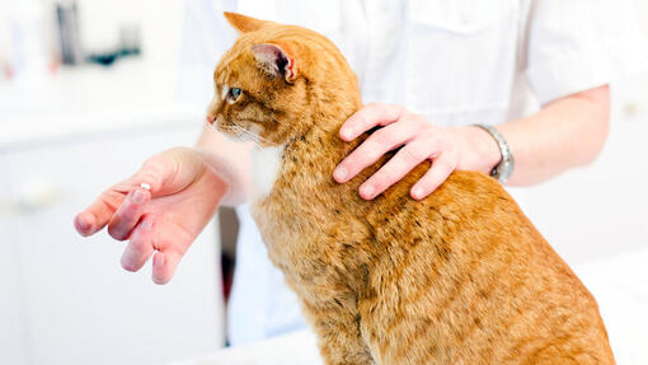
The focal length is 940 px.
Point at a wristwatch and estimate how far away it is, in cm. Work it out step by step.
Position in the image: (506, 155)
Edge pixels: (491, 126), (507, 179)
Span in pixels = sqrt((507 - 491)^2 + (179 - 126)^2) = 55 px
Actual span: about 6.0 cm
Depth = focal length * actual span / span in pixels = 940 * 6.0 / 55 = 102.5 cm
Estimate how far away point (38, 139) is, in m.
1.394
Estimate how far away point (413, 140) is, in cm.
84.0
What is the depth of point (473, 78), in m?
1.179
